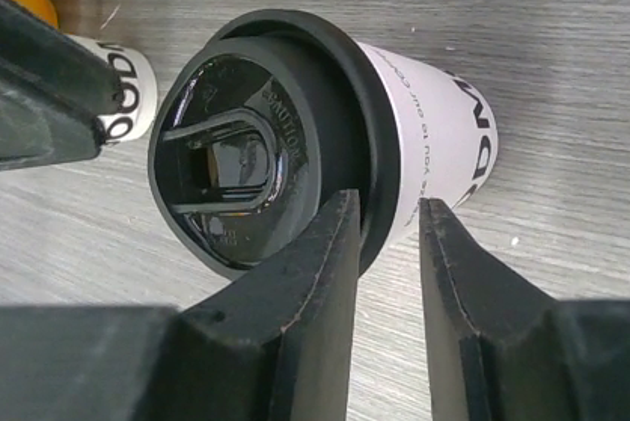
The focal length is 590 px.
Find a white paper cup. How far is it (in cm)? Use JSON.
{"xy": [128, 124], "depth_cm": 36.4}
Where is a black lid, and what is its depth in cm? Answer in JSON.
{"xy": [259, 125], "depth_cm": 16.0}
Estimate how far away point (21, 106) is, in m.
0.161
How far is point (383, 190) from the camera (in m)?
0.154
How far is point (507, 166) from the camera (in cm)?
26.0
